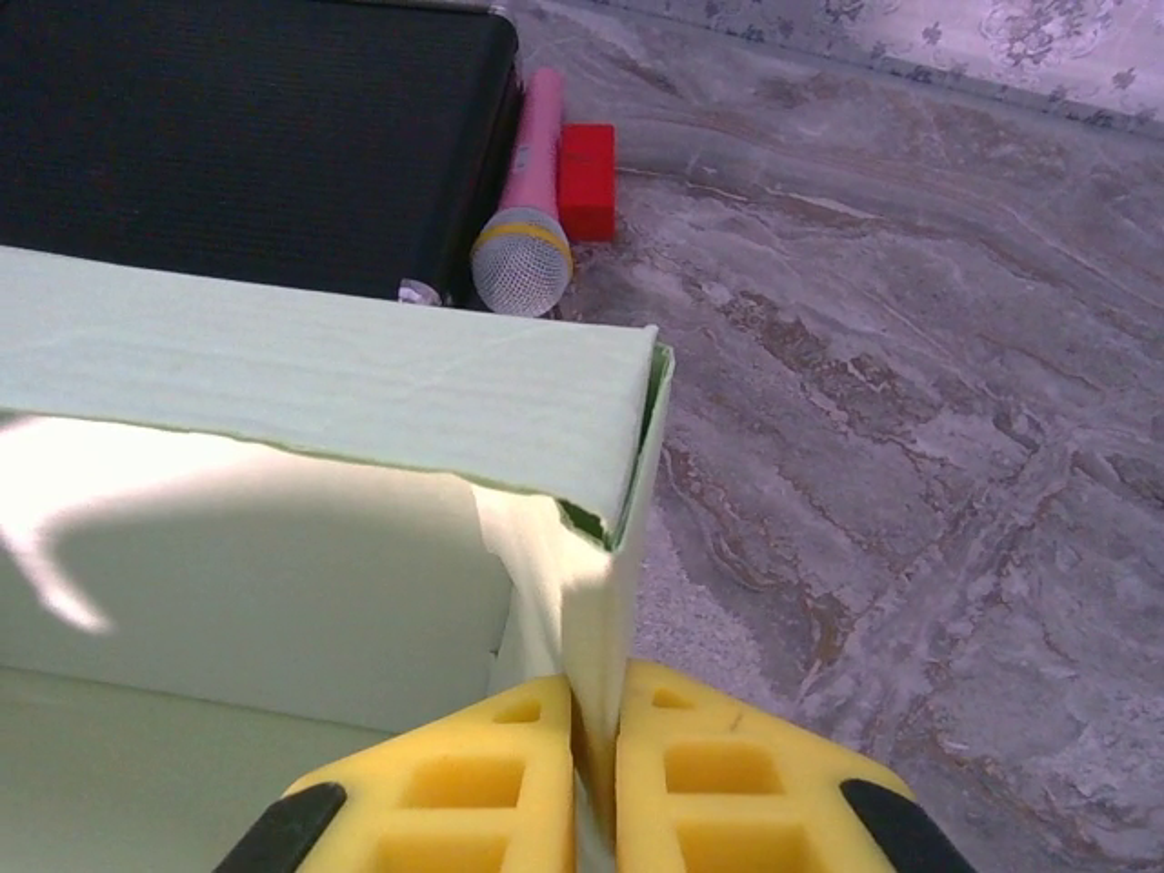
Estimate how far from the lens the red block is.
Looking through the camera, the red block is about 15.5 inches away.
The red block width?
The width of the red block is 1.2 inches.
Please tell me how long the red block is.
At full length, the red block measures close to 2.6 inches.
